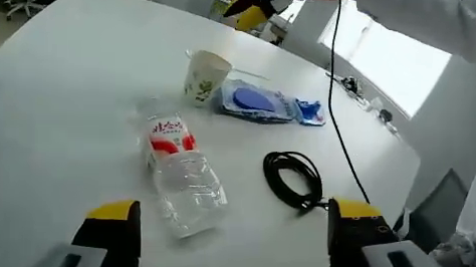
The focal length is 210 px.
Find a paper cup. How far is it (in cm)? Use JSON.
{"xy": [206, 74], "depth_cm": 32.3}
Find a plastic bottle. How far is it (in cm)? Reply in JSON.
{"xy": [180, 172], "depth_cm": 18.0}
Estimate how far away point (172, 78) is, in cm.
39.5
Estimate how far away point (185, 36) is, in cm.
63.9
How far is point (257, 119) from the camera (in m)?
0.42
